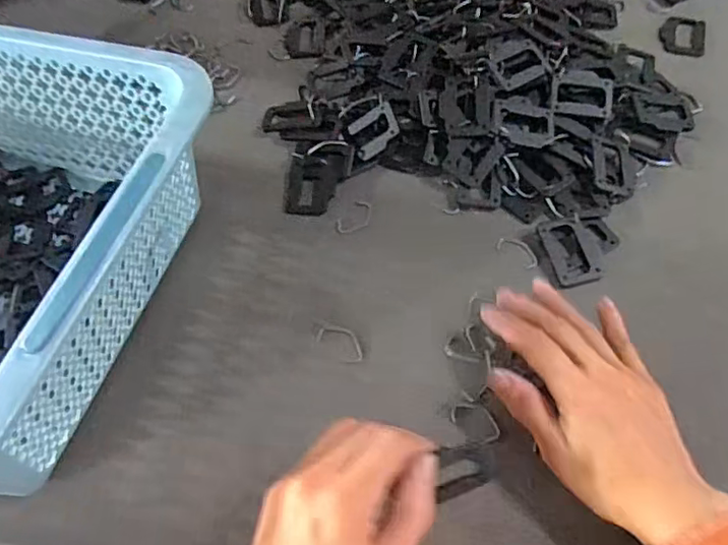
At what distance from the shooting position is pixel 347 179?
1.578 ft

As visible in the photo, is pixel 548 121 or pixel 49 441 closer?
pixel 49 441

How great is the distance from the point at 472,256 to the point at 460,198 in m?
0.05

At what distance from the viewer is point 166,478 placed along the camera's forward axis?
0.35 meters

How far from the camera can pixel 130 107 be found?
42.5 centimetres

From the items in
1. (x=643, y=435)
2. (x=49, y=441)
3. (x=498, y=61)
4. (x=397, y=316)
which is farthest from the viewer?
(x=498, y=61)

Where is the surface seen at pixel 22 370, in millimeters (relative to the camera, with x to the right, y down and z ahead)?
(-156, 45, 274)

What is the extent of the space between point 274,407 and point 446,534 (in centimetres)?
12.8

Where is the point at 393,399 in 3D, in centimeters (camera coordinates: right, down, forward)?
(1.9, 8.0, 37.6)

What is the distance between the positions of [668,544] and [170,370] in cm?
29.9

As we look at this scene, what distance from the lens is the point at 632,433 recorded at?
31.3 centimetres

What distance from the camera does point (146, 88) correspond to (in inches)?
16.06

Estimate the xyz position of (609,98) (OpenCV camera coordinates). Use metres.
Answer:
(0.201, -0.143, 0.489)

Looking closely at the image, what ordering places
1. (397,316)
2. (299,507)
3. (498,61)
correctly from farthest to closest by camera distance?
1. (498,61)
2. (397,316)
3. (299,507)

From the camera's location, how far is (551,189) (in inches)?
17.83

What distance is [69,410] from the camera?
0.36 metres

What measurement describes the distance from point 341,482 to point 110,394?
0.646ft

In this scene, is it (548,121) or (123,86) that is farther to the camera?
(548,121)

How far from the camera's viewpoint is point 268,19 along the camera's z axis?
0.60 m

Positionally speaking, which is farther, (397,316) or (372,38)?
(372,38)

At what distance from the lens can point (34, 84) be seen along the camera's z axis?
0.44 metres

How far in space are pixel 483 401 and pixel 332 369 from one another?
0.324ft

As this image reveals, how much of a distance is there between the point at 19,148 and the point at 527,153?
16.30 inches
